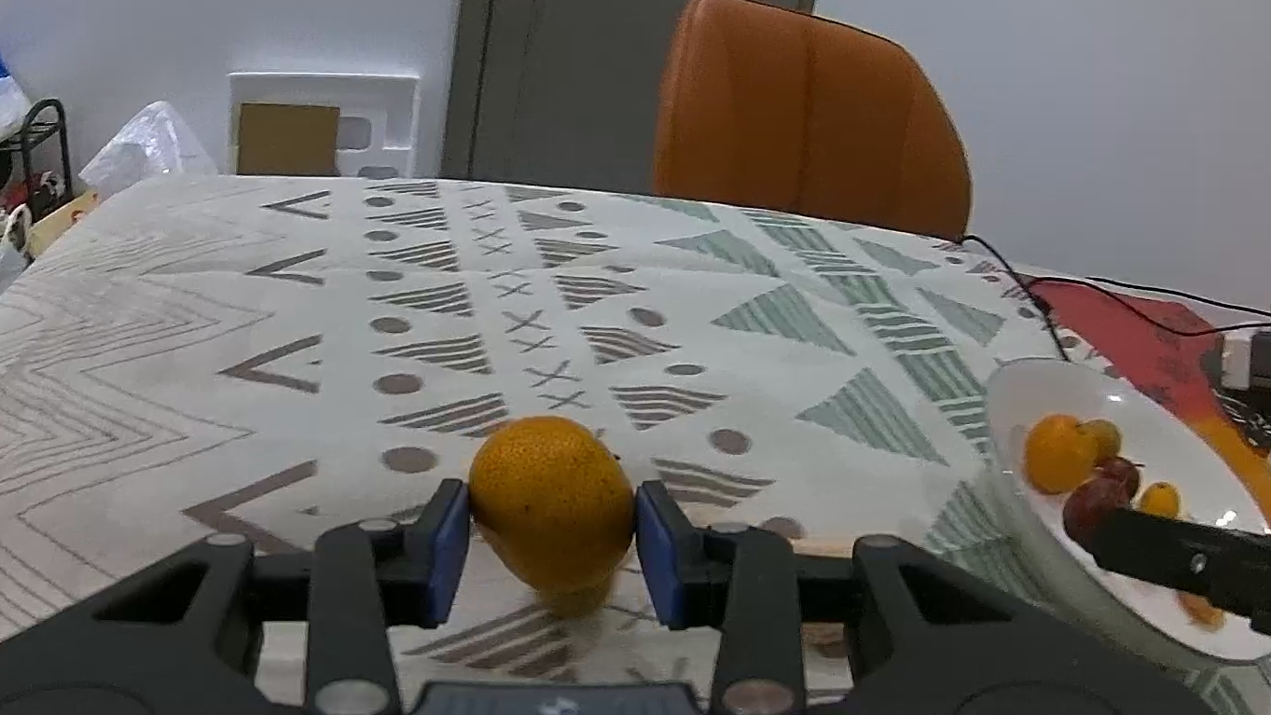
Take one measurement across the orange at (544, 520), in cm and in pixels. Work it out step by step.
Physical size ~ 3.4 cm
Edge pixels: (503, 562), (611, 454)
Apparent size = sqrt((611 - 503)**2 + (562 - 454)**2) = 153 px
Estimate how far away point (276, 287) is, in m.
0.309
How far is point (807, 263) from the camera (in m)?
0.425
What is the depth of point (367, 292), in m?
0.318
